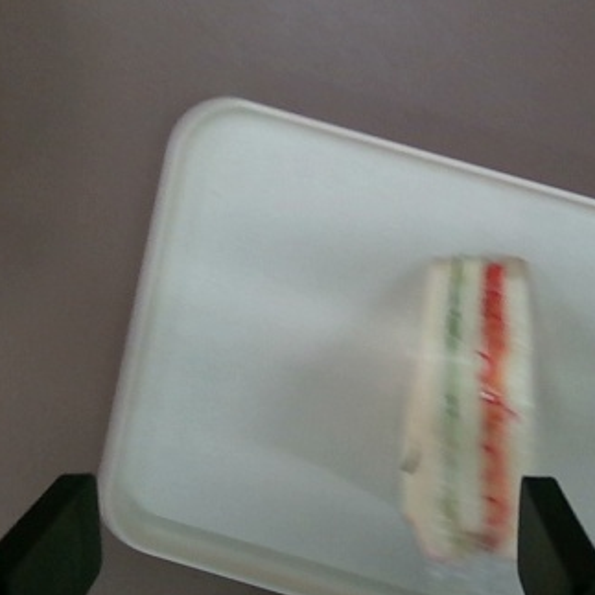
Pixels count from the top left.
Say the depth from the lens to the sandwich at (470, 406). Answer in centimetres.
34.5 centimetres
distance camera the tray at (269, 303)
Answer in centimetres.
38.7 centimetres
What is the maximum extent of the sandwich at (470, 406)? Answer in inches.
5.8 inches
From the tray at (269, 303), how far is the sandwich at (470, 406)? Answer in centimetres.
12.0 centimetres
